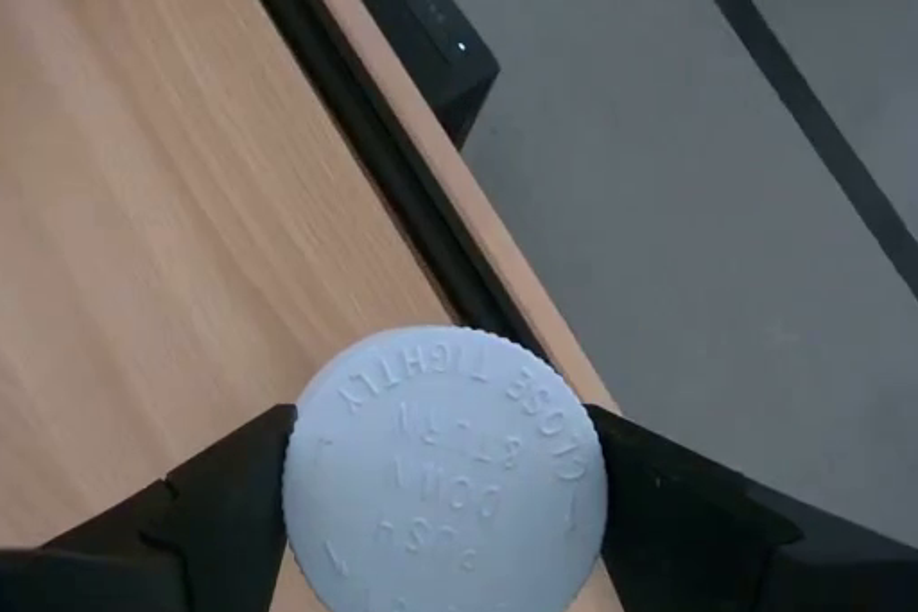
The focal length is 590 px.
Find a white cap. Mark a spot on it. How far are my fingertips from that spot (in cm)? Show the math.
Where the fingertips would meet: at (444, 426), depth: about 10.9 cm
White cap: at (445, 474), depth: about 8.4 cm
Forward = object depth - fingertip depth = 8.4 - 10.9 = -2.5 cm
Right of the fingertips: about -0.2 cm
Down from the fingertips: about 0.3 cm
Distance = sqrt(forward^2 + right^2 + down^2) = sqrt((-2.5)^2 + (-0.2)^2 + 0.3^2) = 2.5 cm
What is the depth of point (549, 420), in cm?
8.6
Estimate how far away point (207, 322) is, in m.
0.218
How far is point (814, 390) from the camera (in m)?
1.089
